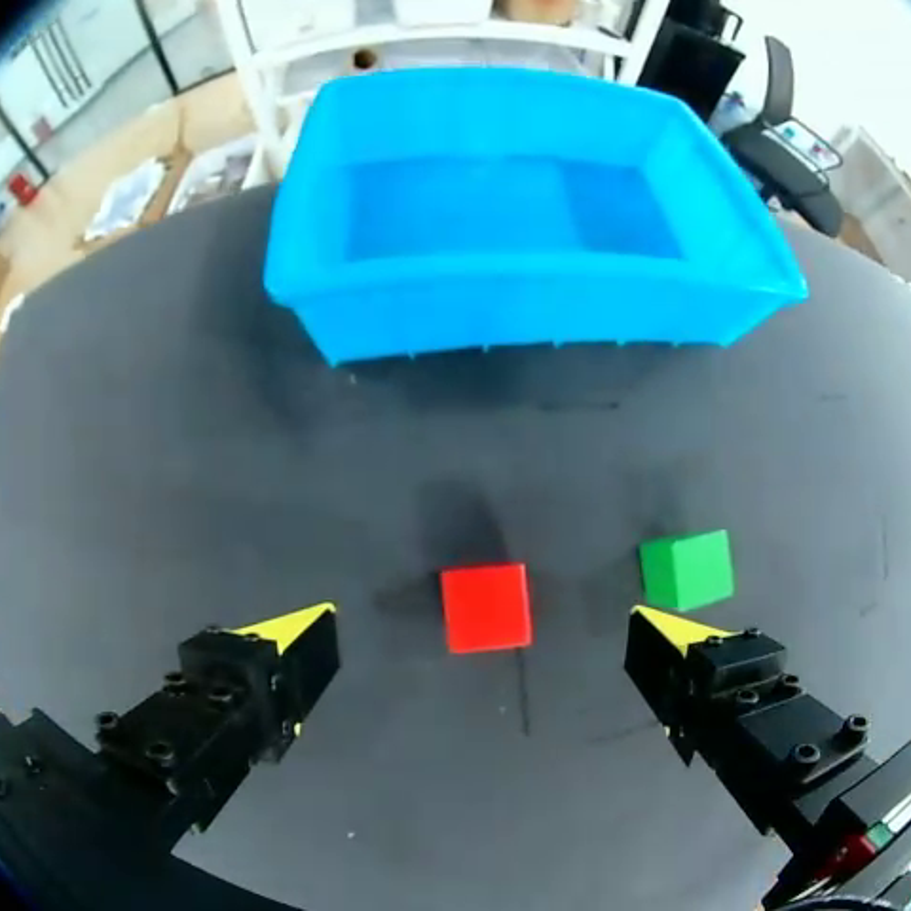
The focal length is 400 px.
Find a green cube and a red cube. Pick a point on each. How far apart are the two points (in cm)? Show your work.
Green cube: pixel (689, 570), depth ≈ 14.2 cm
Red cube: pixel (484, 608), depth ≈ 13.6 cm
Difference across the image ≈ 8.3 cm
Depth difference = 14.2 - 13.6 = 0.6 cm
Total distance = √(difference across the image² + depth difference²) = √(8.3² + 0.6²) = 8.3 cm
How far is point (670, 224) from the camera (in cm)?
20.9
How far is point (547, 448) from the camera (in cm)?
17.7
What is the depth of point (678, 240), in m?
0.21
